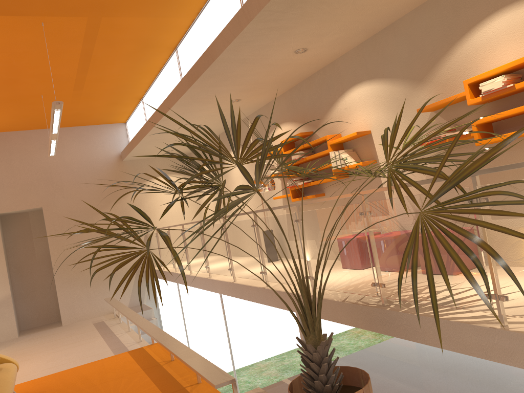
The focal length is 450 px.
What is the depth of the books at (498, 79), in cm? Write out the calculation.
Opposite edges: (479, 83), (521, 75)
Physical span ≈ 35.0 cm
Apparent span = √((521 - 479)² + (83 - 75)²) = 43 px
Distance = focal length · physical span / apparent span = 450 · 35.0 / 43 = 366.3 cm
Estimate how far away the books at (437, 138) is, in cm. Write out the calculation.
Opposite edges: (427, 142), (446, 134)
Physical span ≈ 19.3 cm
Apparent span = √((446 - 427)² + (142 - 134)²) = 21 px
Distance = focal length · physical span / apparent span = 450 · 19.3 / 21 = 413.6 cm
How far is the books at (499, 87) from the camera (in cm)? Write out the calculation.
Opposite edges: (481, 92), (513, 83)
Physical span ≈ 26.5 cm
Apparent span = √((513 - 481)² + (92 - 83)²) = 33 px
Distance = focal length · physical span / apparent span = 450 · 26.5 / 33 = 361.4 cm
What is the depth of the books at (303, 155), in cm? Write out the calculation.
Opposite edges: (291, 157), (313, 154)
Physical span ≈ 31.2 cm
Apparent span = √((313 - 291)² + (157 - 154)²) = 22 px
Distance = focal length · physical span / apparent span = 450 · 31.2 / 22 = 638.2 cm
